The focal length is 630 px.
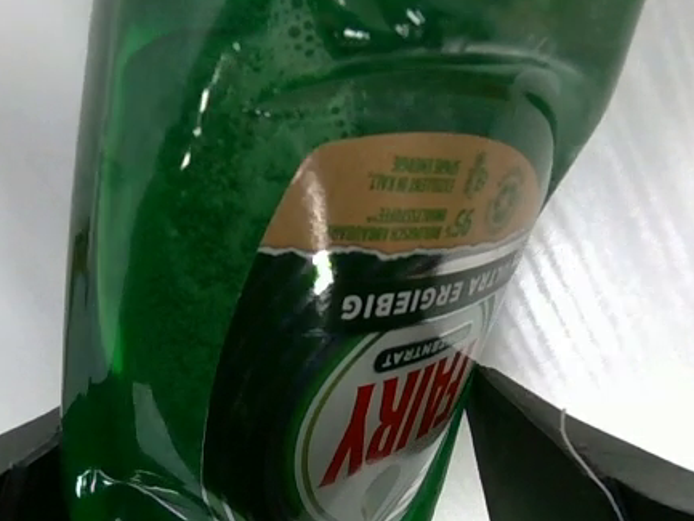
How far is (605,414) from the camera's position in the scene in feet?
0.516

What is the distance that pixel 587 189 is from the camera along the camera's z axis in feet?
0.465

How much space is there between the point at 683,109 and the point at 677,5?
2.1 centimetres

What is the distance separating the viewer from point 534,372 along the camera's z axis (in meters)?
0.155

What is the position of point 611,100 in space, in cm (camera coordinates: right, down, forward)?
(5.6, -3.4, 13.6)

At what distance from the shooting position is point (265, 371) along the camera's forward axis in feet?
0.267

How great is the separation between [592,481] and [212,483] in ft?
0.168

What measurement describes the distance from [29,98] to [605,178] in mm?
129

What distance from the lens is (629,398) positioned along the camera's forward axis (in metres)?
0.156

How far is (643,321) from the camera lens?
5.91 inches

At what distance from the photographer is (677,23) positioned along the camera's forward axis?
0.132m

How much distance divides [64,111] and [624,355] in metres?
0.143

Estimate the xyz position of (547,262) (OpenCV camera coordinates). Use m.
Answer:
(0.046, 0.001, 0.147)

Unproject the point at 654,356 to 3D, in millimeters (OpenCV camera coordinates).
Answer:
(75, 24, 153)

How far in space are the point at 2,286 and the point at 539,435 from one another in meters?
0.130

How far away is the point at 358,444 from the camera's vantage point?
0.090 meters

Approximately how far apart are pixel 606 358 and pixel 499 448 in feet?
0.152

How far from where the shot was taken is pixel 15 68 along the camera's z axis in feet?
0.451
